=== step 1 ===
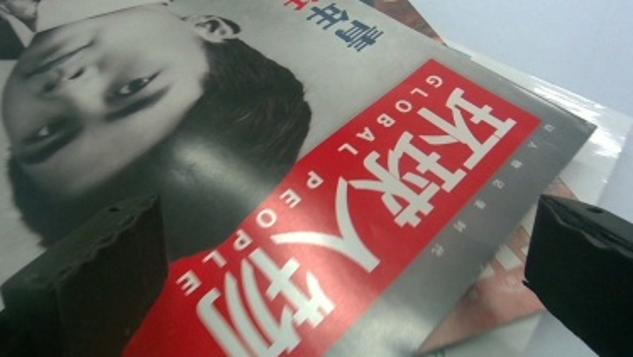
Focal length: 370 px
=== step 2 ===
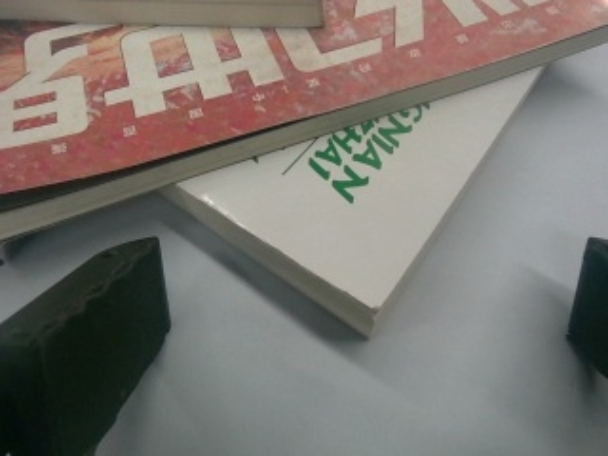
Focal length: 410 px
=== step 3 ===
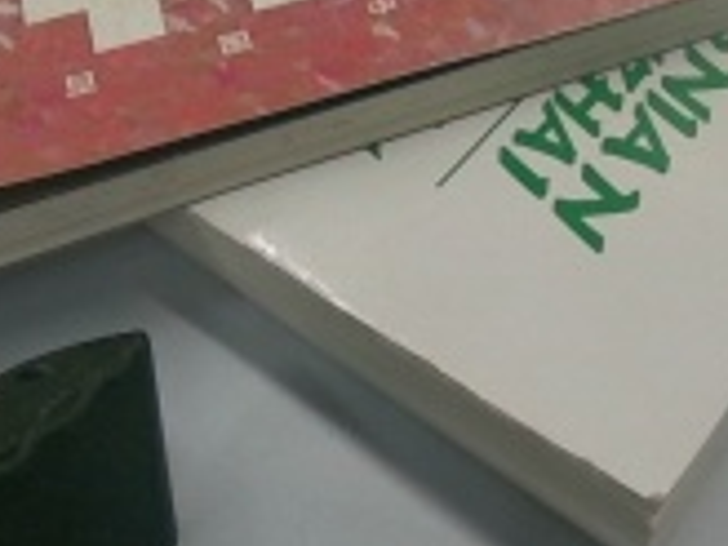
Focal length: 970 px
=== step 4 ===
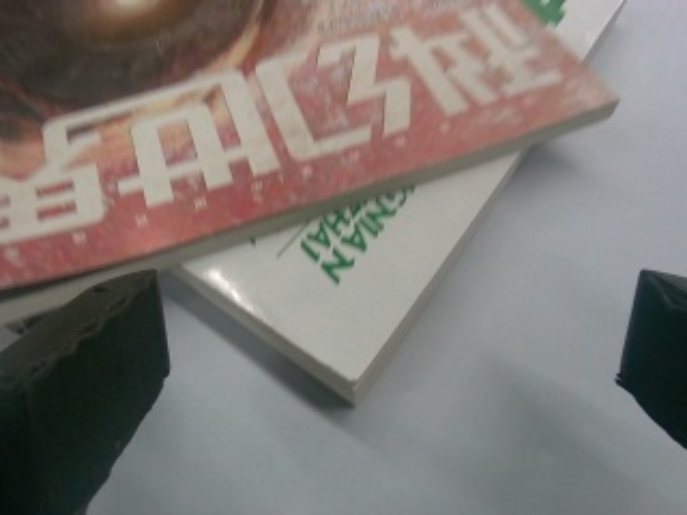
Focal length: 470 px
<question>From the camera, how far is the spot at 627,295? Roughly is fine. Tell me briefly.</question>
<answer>About 13 cm from the camera.</answer>
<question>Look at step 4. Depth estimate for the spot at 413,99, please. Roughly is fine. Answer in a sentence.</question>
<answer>The camera is 13 cm from the spot at 413,99.</answer>
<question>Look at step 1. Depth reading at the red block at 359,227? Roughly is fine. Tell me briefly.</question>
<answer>11 cm.</answer>
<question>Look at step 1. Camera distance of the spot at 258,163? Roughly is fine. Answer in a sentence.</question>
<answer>I'd say 11 cm.</answer>
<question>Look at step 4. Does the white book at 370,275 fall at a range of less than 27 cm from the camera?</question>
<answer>Yep.</answer>
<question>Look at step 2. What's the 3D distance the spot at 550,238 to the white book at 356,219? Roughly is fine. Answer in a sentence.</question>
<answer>It's about 5 cm.</answer>
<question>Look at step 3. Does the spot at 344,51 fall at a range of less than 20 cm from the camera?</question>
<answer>Yep.</answer>
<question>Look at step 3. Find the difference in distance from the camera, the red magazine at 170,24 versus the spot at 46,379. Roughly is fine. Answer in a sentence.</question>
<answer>The red magazine at 170,24 is 2 cm farther back.</answer>
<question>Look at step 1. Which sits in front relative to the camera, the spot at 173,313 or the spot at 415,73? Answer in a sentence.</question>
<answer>I'd say the spot at 173,313.</answer>
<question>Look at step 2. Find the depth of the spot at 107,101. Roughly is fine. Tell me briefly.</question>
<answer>Around 10 cm.</answer>
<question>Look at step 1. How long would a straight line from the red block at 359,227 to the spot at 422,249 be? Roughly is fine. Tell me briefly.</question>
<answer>Somewhere around 2 cm.</answer>
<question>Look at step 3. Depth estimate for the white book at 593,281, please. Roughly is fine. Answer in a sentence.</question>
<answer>I'd say 8 cm.</answer>
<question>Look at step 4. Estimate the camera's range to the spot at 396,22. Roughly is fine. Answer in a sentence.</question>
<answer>The camera is 15 cm from the spot at 396,22.</answer>
